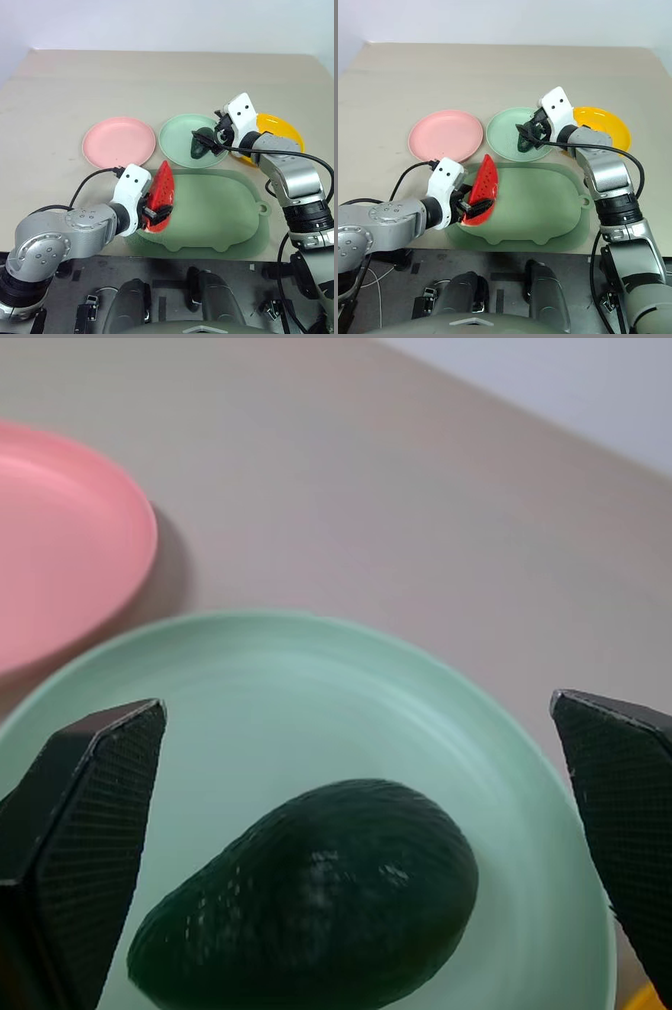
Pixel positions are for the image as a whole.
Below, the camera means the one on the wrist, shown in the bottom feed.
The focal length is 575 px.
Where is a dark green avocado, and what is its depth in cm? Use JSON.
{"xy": [309, 919], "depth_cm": 12.0}
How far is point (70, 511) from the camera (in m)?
0.294
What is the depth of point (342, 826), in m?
0.138
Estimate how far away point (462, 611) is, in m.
0.299
